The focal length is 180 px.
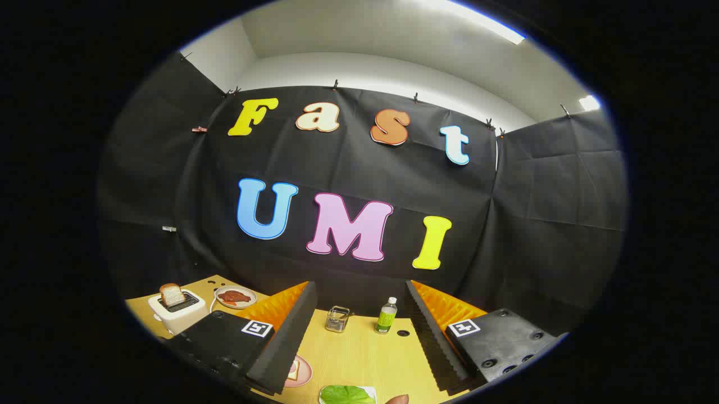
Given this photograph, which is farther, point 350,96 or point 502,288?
point 350,96

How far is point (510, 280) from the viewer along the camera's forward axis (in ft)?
2.04

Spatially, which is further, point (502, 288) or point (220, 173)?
point (220, 173)

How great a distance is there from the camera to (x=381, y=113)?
2.886ft

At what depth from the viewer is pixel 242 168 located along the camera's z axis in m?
0.82

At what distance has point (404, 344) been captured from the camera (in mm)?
504

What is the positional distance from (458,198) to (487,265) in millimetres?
450

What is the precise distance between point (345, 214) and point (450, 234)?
532 millimetres

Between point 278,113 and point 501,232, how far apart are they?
145.8 centimetres

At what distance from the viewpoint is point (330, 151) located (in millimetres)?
846

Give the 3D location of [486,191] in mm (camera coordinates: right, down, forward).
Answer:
(683, -114, 876)

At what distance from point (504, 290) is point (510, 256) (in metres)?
0.20

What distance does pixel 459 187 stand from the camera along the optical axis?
865mm

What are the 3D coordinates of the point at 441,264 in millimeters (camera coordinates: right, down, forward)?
(387, 320, 833)

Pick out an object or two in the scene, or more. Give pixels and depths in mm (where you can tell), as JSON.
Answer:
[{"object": "white toaster", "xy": [178, 311]}, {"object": "black cloth wall", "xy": [359, 168], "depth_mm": 845}, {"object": "bench", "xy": [359, 353]}, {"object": "round pink plate", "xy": [301, 373]}, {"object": "white tray", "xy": [370, 390]}]

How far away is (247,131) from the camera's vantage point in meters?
0.84

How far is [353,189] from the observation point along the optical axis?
0.84 m
